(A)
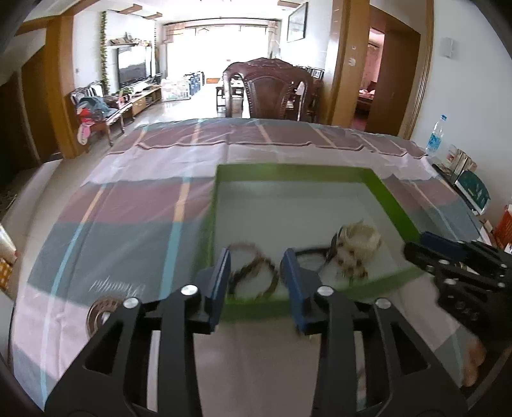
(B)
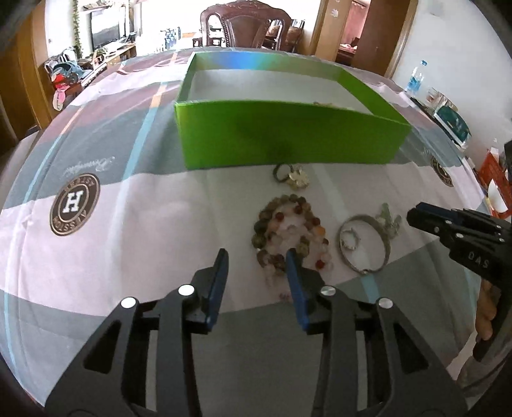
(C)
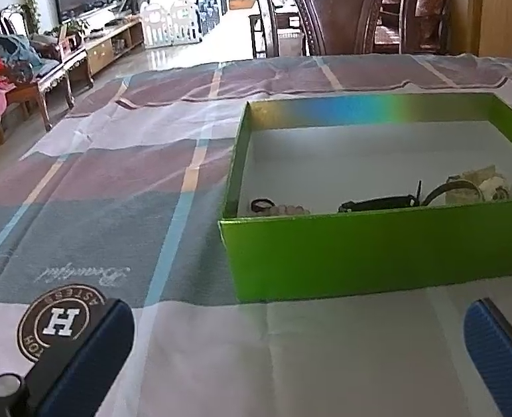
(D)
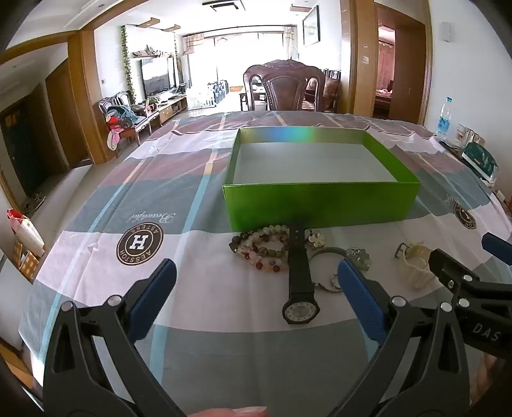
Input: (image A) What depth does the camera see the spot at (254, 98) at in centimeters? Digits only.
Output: 87
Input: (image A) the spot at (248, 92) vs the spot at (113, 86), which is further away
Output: spot at (113, 86)
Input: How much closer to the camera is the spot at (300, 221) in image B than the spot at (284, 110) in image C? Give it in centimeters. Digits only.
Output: 25
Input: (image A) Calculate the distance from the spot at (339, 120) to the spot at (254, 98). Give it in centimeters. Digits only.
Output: 158
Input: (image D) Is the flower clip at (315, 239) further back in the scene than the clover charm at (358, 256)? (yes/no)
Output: Yes.
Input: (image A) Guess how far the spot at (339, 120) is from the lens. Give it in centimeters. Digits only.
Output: 202
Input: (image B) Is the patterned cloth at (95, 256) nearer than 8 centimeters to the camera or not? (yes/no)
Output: No.
